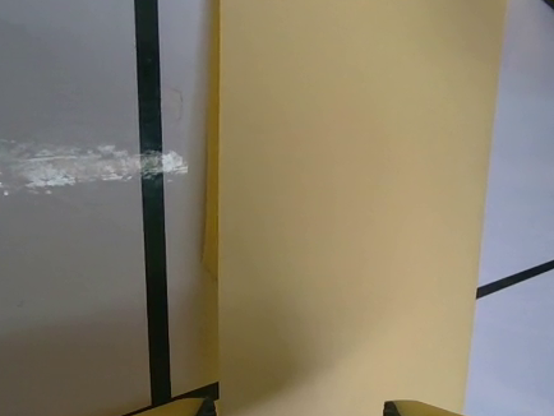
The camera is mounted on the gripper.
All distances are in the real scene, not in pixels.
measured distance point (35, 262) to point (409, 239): 91 millimeters
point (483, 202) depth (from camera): 154 millimeters
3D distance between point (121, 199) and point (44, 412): 36 millimeters
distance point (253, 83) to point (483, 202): 92 millimeters
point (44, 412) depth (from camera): 79 millimeters
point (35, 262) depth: 75 millimeters
